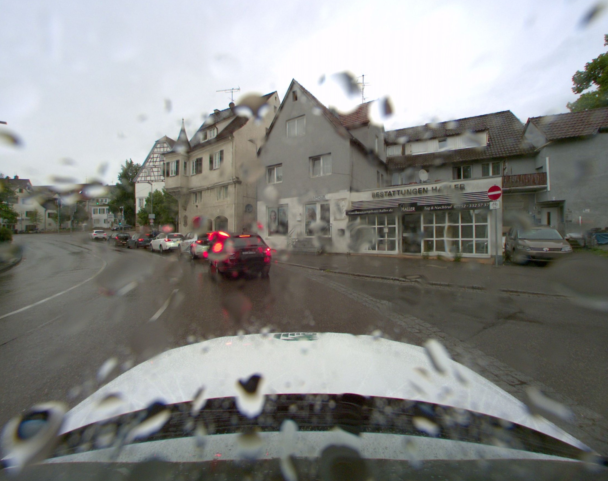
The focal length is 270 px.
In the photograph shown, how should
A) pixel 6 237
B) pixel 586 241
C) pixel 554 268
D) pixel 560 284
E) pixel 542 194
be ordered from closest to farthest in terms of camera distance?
1. pixel 560 284
2. pixel 554 268
3. pixel 6 237
4. pixel 586 241
5. pixel 542 194

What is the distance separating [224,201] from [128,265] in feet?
37.1

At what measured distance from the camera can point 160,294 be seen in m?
6.48

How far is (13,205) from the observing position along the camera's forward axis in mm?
12848

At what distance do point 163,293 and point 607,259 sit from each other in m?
18.9

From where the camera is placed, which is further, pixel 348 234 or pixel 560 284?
pixel 348 234

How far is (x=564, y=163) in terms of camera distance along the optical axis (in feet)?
60.4

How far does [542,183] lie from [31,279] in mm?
28574

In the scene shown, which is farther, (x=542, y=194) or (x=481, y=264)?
(x=542, y=194)

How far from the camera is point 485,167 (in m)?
21.5

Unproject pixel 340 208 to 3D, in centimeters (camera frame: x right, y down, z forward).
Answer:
(216, -192, 1618)

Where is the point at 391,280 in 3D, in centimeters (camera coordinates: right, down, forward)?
(264, 121, 829)

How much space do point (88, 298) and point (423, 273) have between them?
965 centimetres

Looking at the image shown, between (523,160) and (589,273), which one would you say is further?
(523,160)

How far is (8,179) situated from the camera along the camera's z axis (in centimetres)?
1303

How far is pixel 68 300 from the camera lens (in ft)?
19.9

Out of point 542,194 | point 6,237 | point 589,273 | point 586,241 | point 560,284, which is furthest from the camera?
point 542,194

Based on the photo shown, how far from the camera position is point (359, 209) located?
14868 mm

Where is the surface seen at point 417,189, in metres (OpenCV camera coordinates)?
(5.76, -2.58, 13.81)

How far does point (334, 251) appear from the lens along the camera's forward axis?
16488mm

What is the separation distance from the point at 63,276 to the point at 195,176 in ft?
55.6

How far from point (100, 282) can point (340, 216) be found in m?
12.1

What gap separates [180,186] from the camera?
25.0 m
